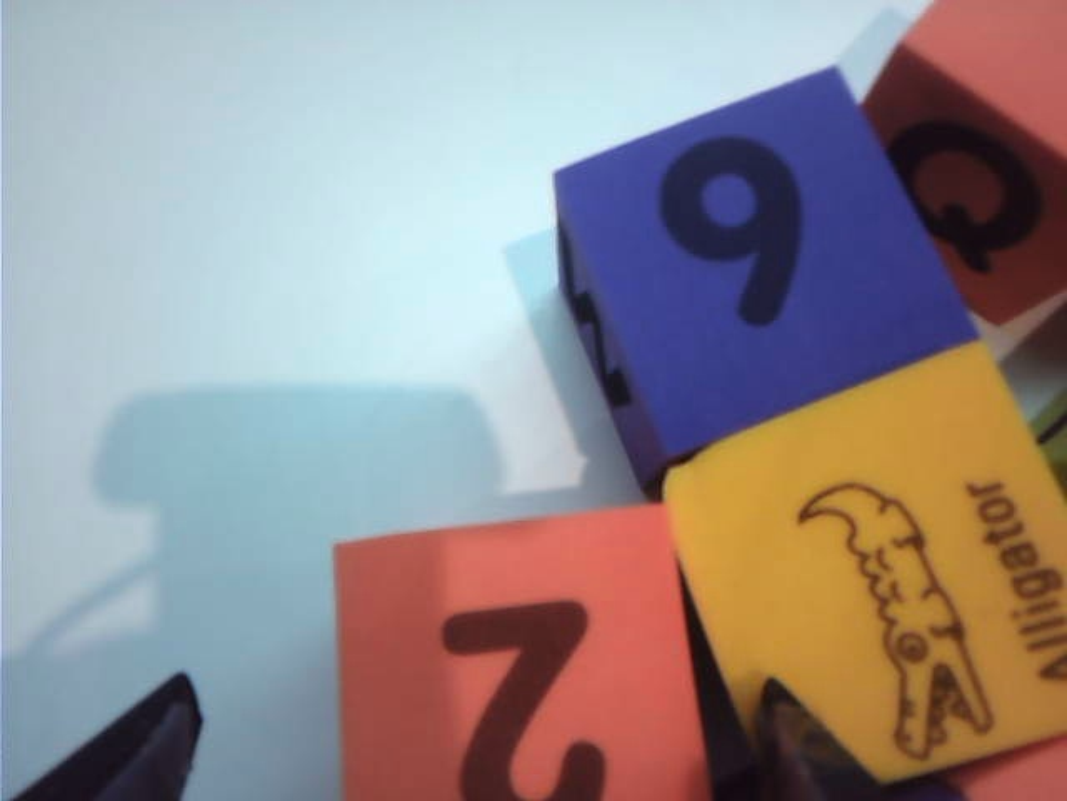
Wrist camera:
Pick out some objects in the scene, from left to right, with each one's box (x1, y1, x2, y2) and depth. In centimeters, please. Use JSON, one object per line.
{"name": "red block", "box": [335, 506, 710, 801], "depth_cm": 10.6}
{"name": "blue block", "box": [555, 70, 977, 494], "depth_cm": 11.7}
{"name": "yellow block", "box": [665, 342, 1067, 779], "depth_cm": 10.7}
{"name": "red block", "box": [864, 0, 1067, 324], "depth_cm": 12.4}

